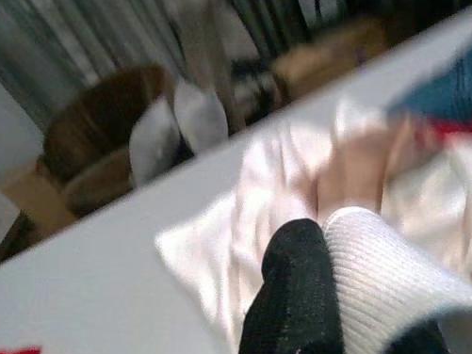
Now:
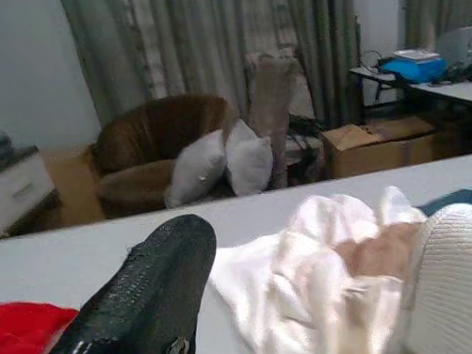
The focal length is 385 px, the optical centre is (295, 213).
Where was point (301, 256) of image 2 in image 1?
[257, 212]
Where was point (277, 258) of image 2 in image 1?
[235, 222]
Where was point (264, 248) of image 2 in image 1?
[220, 214]
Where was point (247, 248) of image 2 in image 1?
[203, 219]
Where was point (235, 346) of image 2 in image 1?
[208, 339]
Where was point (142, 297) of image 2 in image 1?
on the gripper
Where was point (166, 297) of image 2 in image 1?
on the gripper
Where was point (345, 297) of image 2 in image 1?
hidden
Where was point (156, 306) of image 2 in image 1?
on the gripper
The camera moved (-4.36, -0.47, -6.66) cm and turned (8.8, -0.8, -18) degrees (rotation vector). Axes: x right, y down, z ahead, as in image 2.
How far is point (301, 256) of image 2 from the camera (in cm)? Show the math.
Match in image 1: (257, 212)
Lens distortion: small
Without the rotation = (257, 212) rotated by (-8.8, 0.8, 18) degrees = (255, 260)
Parallax in x = 255 − 301 = -46 px
Pixels from centre = 255 − 295 = -40 px
Depth = (focal length × move right − pixels from centre × move ahead) / parallax = (385 × (-4.36) − (-40) × (-6.66)) / (-46) = (-1678.6 − 266.4) / (-46) = -1945 / (-46) = 42.3 cm
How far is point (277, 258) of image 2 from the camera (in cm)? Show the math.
Match in image 1: (235, 222)
Lens distortion: small
Without the rotation = (235, 222) rotated by (-8.8, 0.8, 18) degrees = (231, 262)
Parallax in x = 231 − 277 = -46 px
Pixels from centre = 231 − 295 = -64 px
Depth = (focal length × move right − pixels from centre × move ahead) / parallax = (385 × (-4.36) − (-64) × (-6.66)) / (-46) = (-1678.6 − 426.24) / (-46) = -2104.84 / (-46) = 45.8 cm
